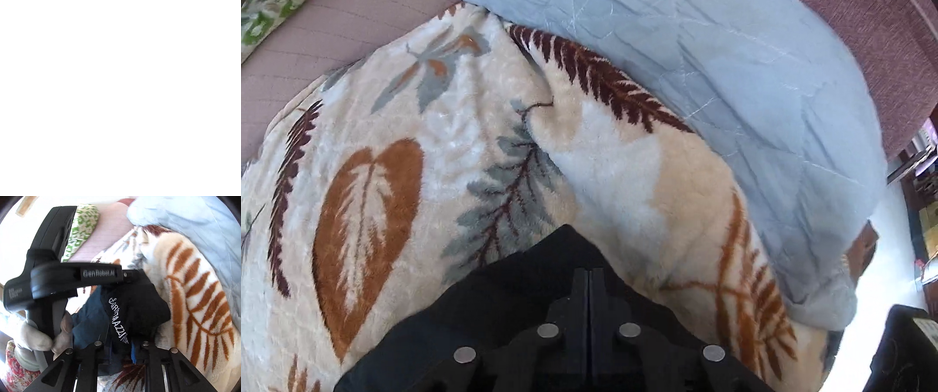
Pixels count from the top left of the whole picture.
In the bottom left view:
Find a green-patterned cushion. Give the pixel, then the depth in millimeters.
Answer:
(81, 227), 340 millimeters

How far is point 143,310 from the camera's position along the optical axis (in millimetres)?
95

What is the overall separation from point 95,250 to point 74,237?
153mm

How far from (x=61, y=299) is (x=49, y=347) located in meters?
0.055

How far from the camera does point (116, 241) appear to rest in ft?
1.558

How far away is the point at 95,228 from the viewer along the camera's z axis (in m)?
0.427

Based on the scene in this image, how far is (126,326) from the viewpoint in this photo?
92mm

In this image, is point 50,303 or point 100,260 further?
point 100,260

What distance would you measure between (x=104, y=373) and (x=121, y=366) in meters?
0.031

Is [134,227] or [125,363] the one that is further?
[134,227]

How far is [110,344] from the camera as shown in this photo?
0.082 m

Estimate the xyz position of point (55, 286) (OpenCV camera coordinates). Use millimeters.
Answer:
(-41, -5, 49)

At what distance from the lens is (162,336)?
0.332 ft

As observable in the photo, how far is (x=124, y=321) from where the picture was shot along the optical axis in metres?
0.095

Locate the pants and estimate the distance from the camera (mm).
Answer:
(136, 311), 96 mm

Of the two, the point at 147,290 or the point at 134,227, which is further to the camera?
the point at 134,227

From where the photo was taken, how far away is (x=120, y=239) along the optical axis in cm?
43.0

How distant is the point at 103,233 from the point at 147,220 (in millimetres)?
310

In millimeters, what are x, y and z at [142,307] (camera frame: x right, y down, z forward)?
(23, 14, 97)
